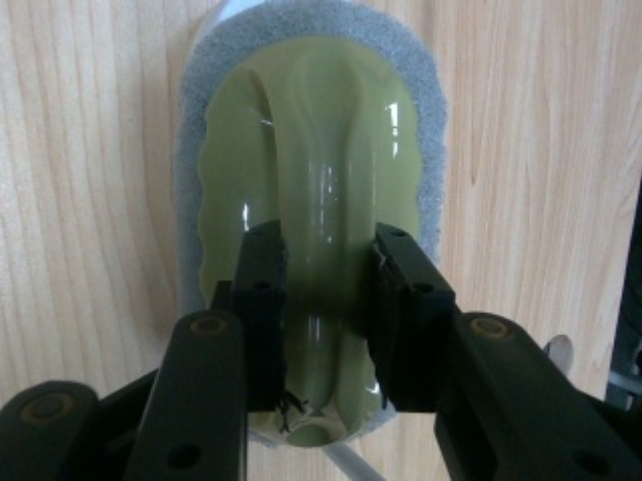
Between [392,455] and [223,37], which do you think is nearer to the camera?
[223,37]

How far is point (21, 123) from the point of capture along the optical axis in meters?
0.126

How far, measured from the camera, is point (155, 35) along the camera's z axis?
0.468ft

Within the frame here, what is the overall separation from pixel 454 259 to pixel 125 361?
180 mm

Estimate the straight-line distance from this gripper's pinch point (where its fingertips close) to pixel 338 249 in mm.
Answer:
21

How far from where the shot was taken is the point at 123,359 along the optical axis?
0.159 metres

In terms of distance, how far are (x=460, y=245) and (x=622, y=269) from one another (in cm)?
20.3

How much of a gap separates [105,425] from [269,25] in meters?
0.089

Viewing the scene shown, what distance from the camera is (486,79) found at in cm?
24.0

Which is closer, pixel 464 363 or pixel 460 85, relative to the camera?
pixel 464 363

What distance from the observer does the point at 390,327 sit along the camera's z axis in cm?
8.3

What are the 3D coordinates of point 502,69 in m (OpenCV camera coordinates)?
(0.098, -0.093, 0.246)

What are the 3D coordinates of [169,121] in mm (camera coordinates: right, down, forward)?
(-54, -43, 151)

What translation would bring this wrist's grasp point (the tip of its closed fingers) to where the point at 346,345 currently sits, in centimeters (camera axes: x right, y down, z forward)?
(0.7, 1.6, -1.8)

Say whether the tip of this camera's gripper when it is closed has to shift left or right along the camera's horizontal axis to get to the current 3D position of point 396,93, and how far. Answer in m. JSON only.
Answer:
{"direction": "right", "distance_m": 0.019}

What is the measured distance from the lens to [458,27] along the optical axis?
22.2 centimetres

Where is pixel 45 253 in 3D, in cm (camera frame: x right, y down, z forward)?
(-9.2, 0.4, 13.7)

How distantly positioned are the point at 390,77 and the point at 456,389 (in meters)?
0.068

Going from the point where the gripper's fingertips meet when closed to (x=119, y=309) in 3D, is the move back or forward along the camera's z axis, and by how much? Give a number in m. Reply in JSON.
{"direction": "forward", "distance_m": 0.041}

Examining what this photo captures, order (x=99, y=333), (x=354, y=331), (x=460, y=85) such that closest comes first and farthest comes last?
1. (x=354, y=331)
2. (x=99, y=333)
3. (x=460, y=85)

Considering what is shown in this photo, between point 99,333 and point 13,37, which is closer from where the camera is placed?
point 13,37

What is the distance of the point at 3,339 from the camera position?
0.135m

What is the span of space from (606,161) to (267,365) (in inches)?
13.11

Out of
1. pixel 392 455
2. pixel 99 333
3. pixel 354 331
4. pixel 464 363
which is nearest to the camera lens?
pixel 464 363

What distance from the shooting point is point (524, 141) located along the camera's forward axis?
26.9 cm

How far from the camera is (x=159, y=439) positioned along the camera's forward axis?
1.94 inches
